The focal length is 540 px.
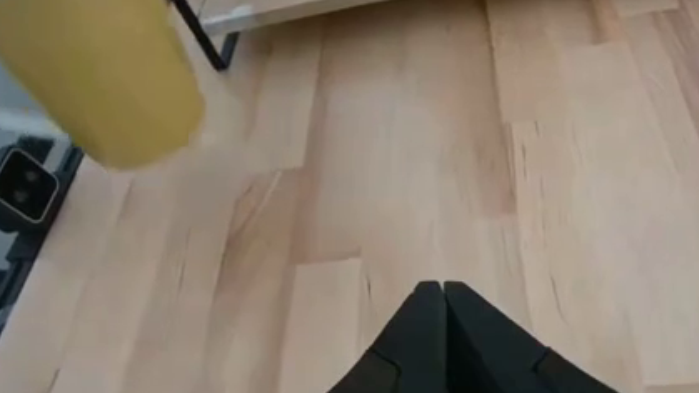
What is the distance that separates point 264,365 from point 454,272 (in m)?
0.116

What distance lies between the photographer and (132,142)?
12.37 inches

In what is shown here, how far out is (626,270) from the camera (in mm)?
270

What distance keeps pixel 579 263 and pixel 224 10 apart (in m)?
0.337

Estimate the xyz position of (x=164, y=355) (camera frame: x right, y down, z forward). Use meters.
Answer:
(-0.107, 0.093, 0.322)

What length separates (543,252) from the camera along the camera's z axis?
0.290 m

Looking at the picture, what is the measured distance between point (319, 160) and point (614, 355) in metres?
0.223

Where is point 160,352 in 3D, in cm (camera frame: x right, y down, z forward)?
(-10.9, 9.1, 32.3)

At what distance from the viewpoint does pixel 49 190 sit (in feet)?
1.381

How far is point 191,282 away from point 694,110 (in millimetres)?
331

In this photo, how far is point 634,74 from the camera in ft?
1.142

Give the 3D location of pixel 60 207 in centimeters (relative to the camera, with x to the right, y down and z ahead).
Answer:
(-21.7, 0.9, 42.9)

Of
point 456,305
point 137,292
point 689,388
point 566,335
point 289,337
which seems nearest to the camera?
point 456,305

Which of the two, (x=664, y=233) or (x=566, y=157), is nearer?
(x=664, y=233)

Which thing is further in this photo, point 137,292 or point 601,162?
point 137,292

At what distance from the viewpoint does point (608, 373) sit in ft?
0.797

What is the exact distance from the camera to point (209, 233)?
1.212ft

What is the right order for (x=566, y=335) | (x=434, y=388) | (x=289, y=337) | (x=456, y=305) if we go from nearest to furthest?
(x=434, y=388), (x=456, y=305), (x=566, y=335), (x=289, y=337)

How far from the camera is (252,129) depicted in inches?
16.60

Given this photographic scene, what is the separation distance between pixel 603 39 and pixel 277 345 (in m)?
0.304

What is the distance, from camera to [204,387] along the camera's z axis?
30.1 cm

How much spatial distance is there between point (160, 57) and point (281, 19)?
0.158 metres

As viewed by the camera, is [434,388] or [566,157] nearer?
[434,388]
